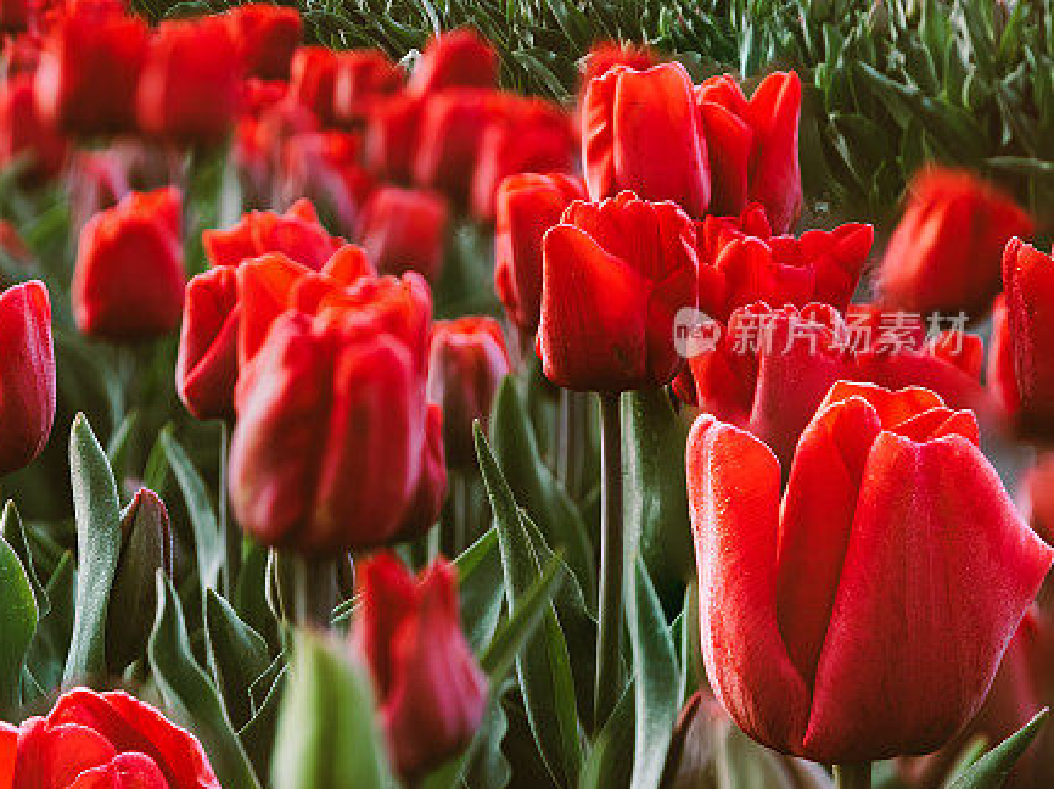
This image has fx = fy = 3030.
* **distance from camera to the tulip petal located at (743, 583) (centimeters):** 57.0
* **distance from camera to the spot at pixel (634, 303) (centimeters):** 77.1
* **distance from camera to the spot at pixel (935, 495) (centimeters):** 56.3
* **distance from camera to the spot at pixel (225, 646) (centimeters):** 81.6
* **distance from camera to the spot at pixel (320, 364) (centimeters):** 67.1
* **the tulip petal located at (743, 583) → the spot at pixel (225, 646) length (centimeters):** 27.3
